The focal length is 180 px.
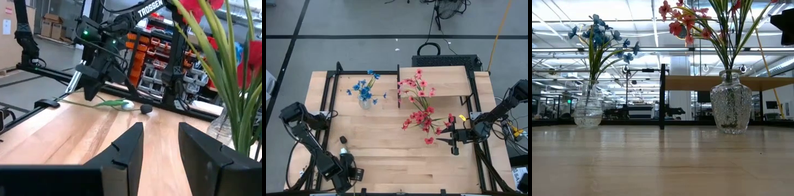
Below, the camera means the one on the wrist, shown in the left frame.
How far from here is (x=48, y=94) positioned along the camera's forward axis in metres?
2.597

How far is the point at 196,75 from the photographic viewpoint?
7.187 ft

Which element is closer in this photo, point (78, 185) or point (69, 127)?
point (78, 185)

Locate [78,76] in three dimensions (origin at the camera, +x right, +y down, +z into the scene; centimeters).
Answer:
(-19.2, -8.0, 67.1)

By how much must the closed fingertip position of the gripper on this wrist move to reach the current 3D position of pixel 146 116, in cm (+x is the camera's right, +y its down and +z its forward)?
(3.6, 4.5, 49.7)

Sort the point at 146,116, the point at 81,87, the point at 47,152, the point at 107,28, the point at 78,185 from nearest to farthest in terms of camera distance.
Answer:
the point at 78,185 < the point at 47,152 < the point at 107,28 < the point at 146,116 < the point at 81,87

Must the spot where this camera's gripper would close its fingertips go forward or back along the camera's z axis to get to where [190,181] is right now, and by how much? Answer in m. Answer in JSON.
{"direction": "back", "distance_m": 0.025}

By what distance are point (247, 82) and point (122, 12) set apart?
1.531 ft

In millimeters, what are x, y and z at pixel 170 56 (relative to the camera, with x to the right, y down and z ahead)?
(150, -158, 673)

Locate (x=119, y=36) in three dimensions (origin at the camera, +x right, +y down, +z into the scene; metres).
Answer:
(-0.032, -0.182, 0.530)

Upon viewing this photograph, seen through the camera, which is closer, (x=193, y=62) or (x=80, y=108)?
(x=80, y=108)

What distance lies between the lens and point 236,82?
0.387 ft

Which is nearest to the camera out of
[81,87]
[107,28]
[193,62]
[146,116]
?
[107,28]

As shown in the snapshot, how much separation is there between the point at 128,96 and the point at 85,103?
196 mm

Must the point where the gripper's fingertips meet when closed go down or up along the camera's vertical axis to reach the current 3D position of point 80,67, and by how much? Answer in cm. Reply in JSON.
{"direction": "up", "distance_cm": 9.7}

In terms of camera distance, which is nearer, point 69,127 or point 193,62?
point 69,127

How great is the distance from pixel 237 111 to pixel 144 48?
248.4cm

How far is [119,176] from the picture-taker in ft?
0.160

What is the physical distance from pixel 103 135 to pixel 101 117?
0.095m

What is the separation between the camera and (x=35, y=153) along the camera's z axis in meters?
0.326

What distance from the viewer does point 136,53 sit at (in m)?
2.545

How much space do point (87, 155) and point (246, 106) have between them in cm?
30.7

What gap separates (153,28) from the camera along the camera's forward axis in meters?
2.517

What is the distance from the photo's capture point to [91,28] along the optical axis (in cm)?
49.5

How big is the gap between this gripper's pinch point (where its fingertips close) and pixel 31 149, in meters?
0.310

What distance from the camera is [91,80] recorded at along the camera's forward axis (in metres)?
0.515

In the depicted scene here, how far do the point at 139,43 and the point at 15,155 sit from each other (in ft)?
7.893
